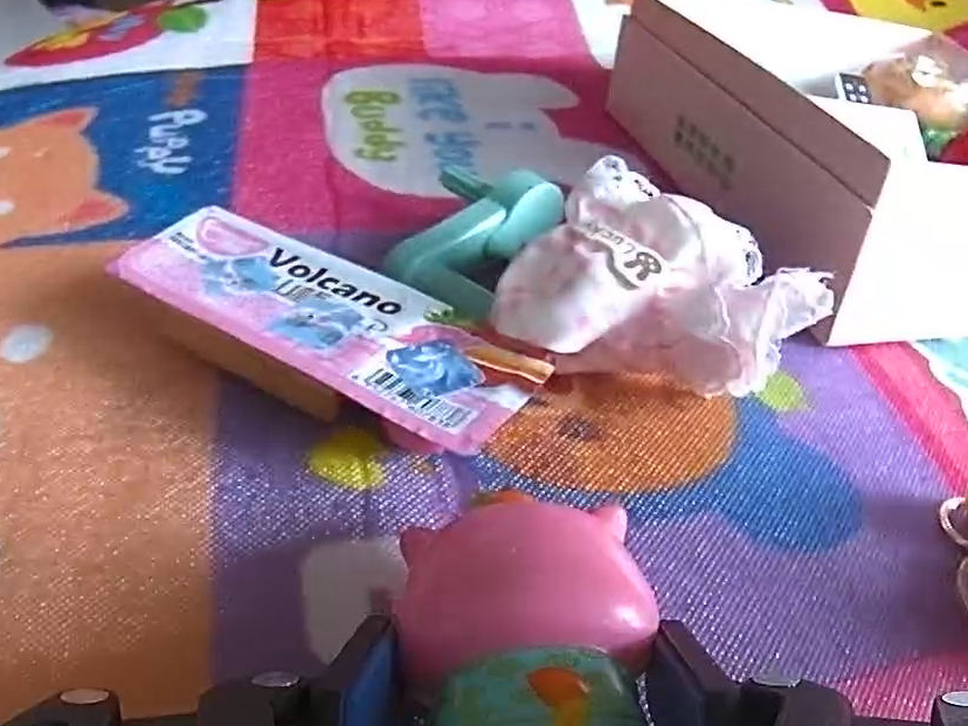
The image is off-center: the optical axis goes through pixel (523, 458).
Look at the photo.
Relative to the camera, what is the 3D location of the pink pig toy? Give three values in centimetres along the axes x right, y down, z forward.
(-0.1, 2.5, 13.2)
